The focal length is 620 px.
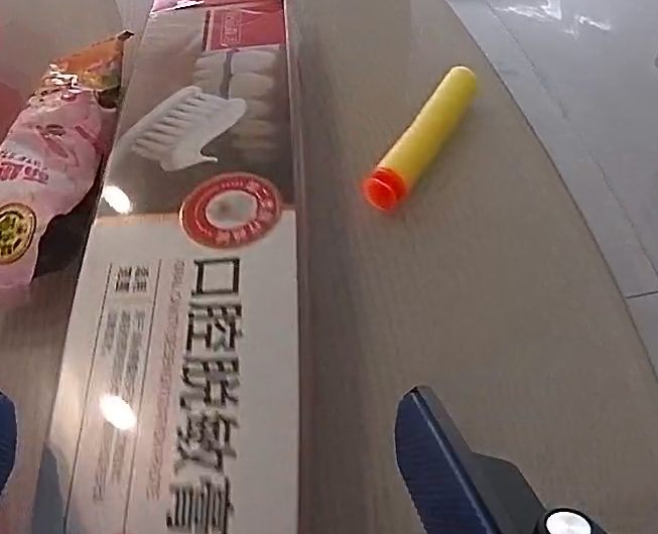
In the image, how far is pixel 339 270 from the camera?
186 millimetres

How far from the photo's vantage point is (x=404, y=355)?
0.554 ft

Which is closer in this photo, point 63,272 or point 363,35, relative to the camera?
point 63,272

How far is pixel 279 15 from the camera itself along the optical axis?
205 mm

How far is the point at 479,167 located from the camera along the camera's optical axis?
0.212 m

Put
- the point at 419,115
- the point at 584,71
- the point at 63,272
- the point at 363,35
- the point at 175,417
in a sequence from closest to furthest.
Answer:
the point at 175,417 < the point at 63,272 < the point at 419,115 < the point at 363,35 < the point at 584,71

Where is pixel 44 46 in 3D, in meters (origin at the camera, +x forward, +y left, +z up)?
(0.269, 0.137, 0.110)

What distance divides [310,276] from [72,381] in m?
0.082

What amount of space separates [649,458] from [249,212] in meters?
0.127

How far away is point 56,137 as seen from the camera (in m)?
0.192

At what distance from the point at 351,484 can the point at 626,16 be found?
2.031m

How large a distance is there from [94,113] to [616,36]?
1845 mm

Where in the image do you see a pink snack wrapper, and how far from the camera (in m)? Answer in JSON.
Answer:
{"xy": [41, 181], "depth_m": 0.175}

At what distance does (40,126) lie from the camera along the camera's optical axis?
0.632ft

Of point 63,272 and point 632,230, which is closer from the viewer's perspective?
point 63,272

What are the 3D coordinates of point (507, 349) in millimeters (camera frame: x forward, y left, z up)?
(170, -51, -23)

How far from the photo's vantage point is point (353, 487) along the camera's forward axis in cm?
14.7

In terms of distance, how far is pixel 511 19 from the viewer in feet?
5.483

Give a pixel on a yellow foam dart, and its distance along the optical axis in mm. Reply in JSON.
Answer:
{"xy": [424, 136], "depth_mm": 202}

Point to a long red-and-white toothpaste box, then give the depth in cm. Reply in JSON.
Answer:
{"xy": [192, 222], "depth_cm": 14.8}
